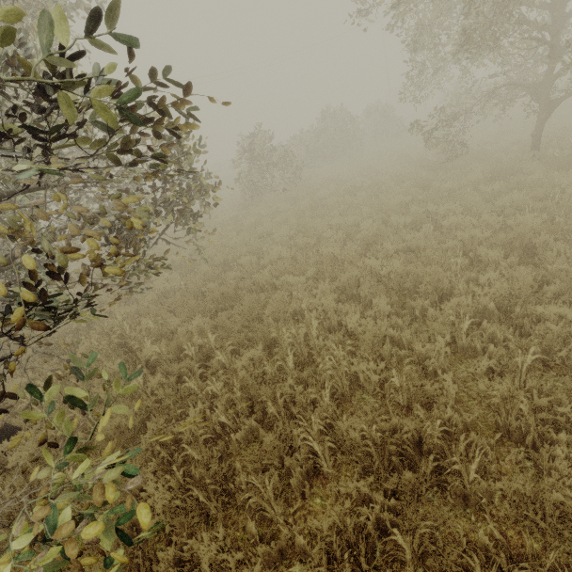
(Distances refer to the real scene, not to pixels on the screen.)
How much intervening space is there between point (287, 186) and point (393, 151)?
26.3 ft

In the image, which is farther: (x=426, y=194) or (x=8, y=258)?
(x=426, y=194)

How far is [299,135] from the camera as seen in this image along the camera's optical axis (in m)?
21.0

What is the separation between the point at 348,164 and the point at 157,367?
17.9m

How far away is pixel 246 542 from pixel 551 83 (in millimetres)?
13533

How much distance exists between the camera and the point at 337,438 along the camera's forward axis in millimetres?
3370

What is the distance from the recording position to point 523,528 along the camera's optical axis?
8.66 ft

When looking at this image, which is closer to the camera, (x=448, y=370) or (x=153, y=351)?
(x=448, y=370)

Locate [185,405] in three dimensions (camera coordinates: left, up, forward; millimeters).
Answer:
(1578, -1869, 4787)

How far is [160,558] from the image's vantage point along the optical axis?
290cm

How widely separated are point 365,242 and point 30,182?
672 cm

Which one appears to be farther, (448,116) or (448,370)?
(448,116)

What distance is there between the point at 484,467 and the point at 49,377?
4070 millimetres

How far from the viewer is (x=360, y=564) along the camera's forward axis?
2.42 m

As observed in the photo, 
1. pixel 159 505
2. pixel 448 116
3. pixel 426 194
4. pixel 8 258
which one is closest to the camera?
pixel 159 505

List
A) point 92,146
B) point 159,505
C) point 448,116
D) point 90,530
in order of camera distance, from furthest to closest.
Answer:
1. point 448,116
2. point 159,505
3. point 92,146
4. point 90,530

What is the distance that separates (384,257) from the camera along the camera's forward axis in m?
7.16

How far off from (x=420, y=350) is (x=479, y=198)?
6478 mm

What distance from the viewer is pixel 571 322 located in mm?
3921

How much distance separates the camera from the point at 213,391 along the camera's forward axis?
15.0ft

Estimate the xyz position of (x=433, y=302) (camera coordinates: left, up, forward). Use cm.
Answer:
(-263, -29, 533)

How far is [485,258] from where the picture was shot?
5798 mm

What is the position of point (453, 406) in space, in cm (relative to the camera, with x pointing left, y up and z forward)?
(-202, -145, 359)
